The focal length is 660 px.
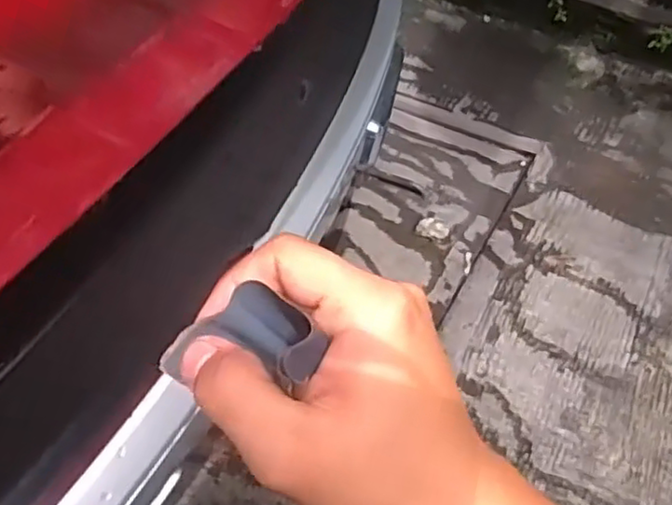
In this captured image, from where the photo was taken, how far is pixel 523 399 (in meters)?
0.993

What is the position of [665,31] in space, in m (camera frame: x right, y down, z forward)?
(0.730, -0.494, 1.376)

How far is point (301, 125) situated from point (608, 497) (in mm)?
690

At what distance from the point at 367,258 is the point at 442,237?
0.144 metres

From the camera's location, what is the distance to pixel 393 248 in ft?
4.020

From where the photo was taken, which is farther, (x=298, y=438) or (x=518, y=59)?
(x=518, y=59)

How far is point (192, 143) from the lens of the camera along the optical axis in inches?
18.10

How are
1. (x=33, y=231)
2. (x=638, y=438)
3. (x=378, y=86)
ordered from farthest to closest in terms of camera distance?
1. (x=638, y=438)
2. (x=378, y=86)
3. (x=33, y=231)

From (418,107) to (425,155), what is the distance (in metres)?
0.135

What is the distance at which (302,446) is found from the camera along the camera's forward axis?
0.224 metres

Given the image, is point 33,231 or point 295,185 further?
point 295,185

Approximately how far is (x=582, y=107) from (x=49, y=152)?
1.390m

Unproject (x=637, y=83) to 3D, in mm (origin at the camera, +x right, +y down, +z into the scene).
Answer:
(689, -390, 1425)

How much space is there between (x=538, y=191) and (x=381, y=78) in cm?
60.8

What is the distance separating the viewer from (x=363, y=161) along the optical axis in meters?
0.812

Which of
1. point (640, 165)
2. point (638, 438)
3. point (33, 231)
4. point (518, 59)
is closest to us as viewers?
point (33, 231)

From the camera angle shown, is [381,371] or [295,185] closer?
[381,371]

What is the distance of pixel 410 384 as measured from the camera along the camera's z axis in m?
0.231

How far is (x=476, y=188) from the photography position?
1309 mm

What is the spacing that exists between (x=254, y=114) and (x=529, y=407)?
68.1 centimetres

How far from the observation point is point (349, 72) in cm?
69.0

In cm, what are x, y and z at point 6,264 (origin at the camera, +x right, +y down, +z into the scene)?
(-8.1, 0.4, 18.9)

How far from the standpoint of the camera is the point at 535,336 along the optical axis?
1068 mm
